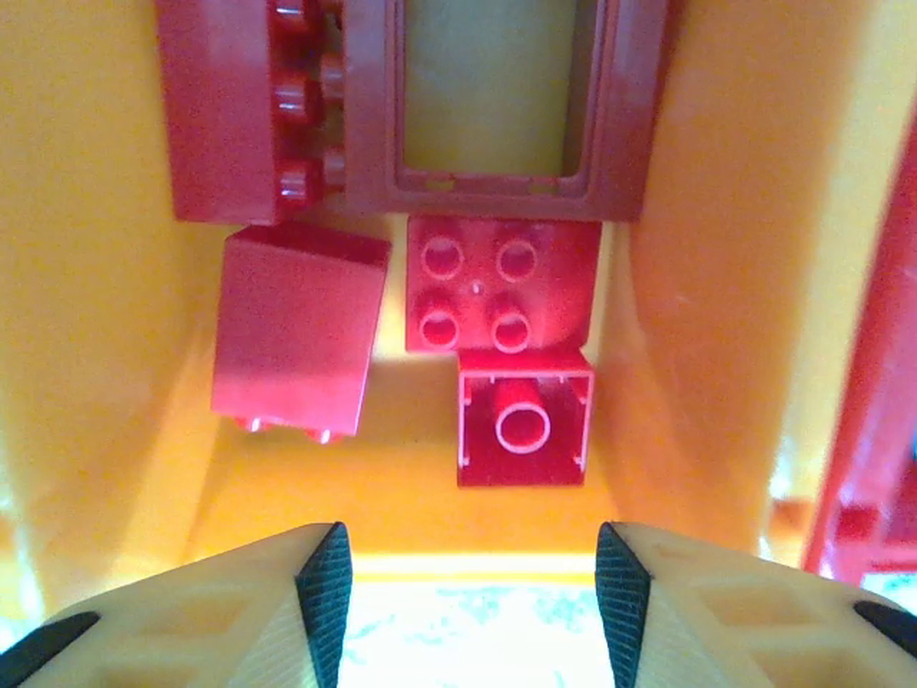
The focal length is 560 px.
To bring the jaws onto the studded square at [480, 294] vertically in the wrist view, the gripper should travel 1 inch up.
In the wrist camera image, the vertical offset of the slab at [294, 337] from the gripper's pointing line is 1 inch up.
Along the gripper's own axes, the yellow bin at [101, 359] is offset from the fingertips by 2 inches left, 1 inch up and 0 inches forward.
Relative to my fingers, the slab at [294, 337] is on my left.
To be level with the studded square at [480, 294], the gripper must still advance 2 inches.
